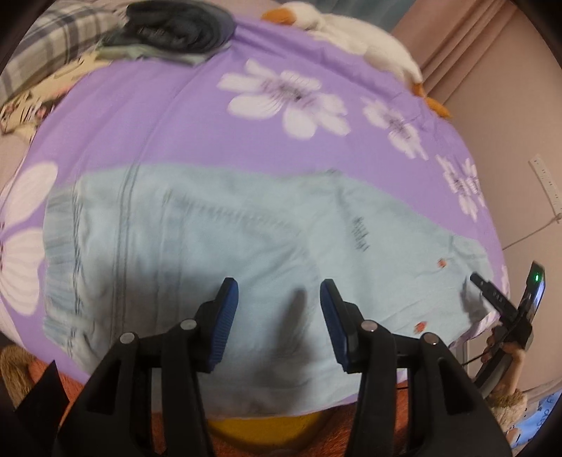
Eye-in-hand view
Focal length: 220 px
- How much distance separates the camera from the spot at pixel [306, 249]? Measure in millimeters.
- 168 millimeters, roughly.
- Which of the spot at pixel [250, 82] and the spot at pixel [120, 135] is at the greater distance from the camera?
- The spot at pixel [250, 82].
- For this image, determine the depth of the spot at pixel [336, 228]. Measure in millimeters.
- Looks like 199 millimeters.
- What is the distance between the spot at pixel [306, 249] and the spot at pixel [307, 127], measured point to point? Measure in millimeters.
- Around 191 millimeters.
- Depth to the spot at pixel [193, 97], please. Measure in millimeters.
- About 218 millimeters.
- Please determine how far apart the spot at pixel [236, 260] and the spot at pixel [120, 135] are. Measure in millimeters.
- Around 175 millimeters.
- What's the depth to the spot at pixel [236, 260]? Measure in millimeters.
- 137 millimeters, roughly.
- How far away does the spot at pixel [307, 127] sit from the point where this was shot? Measure in millimeters.
- Looks like 274 millimeters.
